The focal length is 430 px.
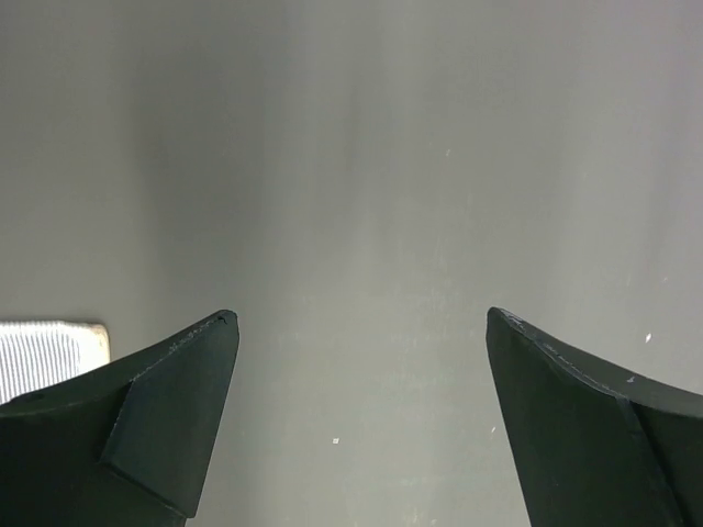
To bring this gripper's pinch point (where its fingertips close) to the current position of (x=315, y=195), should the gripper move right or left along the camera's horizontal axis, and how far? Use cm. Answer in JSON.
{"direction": "left", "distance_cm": 2.8}

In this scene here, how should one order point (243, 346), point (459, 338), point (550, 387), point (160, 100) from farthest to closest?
point (459, 338), point (243, 346), point (160, 100), point (550, 387)

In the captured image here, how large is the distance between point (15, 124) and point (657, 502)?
0.314m

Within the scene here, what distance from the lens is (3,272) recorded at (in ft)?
0.822

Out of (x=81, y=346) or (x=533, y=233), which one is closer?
(x=81, y=346)

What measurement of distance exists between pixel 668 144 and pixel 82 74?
403 millimetres

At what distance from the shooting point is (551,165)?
0.309 meters

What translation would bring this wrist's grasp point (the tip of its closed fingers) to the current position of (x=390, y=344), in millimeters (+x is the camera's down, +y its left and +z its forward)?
(39, -23, 163)

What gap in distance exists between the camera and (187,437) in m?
0.108

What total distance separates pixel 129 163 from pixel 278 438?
0.210 m

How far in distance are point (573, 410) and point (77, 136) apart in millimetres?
278

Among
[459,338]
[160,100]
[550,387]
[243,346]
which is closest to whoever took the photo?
[550,387]

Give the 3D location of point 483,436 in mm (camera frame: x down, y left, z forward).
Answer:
(140, -103, 347)

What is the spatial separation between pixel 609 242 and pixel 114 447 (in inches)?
14.00

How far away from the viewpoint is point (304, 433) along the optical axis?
31.3 centimetres

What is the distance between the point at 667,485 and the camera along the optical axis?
61mm

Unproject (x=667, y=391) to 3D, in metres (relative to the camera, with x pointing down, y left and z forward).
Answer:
(0.024, -0.058, 0.079)

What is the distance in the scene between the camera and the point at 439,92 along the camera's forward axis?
282 millimetres

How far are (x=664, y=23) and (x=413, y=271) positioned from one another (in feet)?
0.830

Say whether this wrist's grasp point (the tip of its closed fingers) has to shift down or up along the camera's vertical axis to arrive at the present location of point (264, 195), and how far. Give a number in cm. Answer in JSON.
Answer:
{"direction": "up", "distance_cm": 6.3}

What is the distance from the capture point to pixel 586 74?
0.300m

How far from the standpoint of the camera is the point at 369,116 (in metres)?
0.276

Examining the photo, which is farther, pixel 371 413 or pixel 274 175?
pixel 371 413

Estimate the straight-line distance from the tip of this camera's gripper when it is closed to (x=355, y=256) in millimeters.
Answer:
146

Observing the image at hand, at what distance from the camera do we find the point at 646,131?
320 millimetres

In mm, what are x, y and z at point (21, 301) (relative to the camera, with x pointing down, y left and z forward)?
(22, 203, 256)

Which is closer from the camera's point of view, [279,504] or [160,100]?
[160,100]
